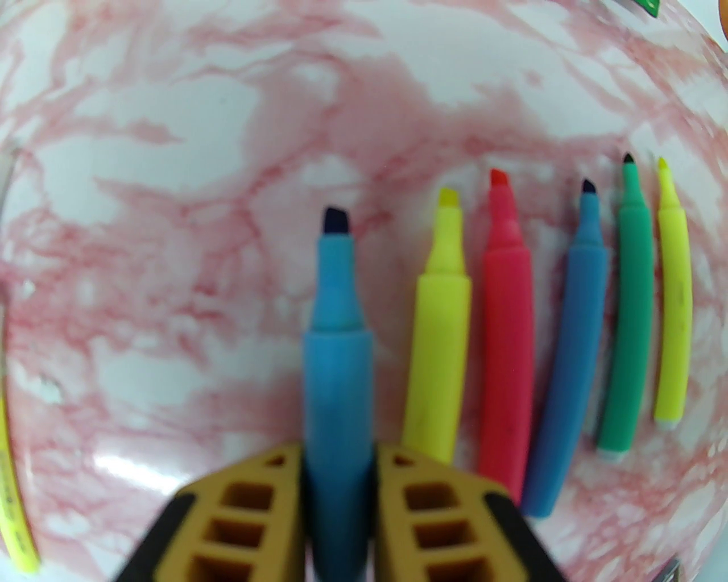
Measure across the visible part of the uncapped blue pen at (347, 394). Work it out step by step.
Real span ≈ 1.4 cm
Opposite edges: (304, 394), (372, 394)
Span in pixels = 372 − 304 = 68 px
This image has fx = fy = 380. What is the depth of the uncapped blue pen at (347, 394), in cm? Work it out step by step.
Distance = focal length × real span ÷ span in pixels = 380 × 1.4 ÷ 68 = 7.8 cm
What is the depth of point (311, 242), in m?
0.107
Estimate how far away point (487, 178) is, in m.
0.113
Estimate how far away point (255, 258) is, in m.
0.105
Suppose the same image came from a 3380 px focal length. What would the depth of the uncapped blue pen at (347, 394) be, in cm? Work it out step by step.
Distance = focal length × real span ÷ span in pixels = 3380 × 1.4 ÷ 68 = 69.6 cm
